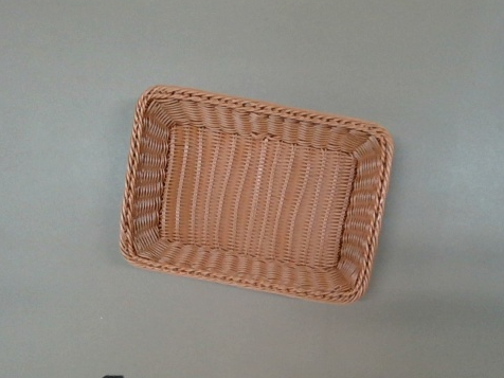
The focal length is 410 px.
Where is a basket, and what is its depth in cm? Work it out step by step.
Pixel: (251, 194)
Endpoints: (127, 170), (380, 218)
Size in pixels = √((380 - 127)² + (218 - 170)²) = 258 px
Actual size ≈ 34.4 cm
Distance from the camera = focal length × actual size / size in pixels = 410 × 34.4 / 258 = 54.7 cm
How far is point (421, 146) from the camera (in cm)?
59.6
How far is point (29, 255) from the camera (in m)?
0.625
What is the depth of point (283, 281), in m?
0.575
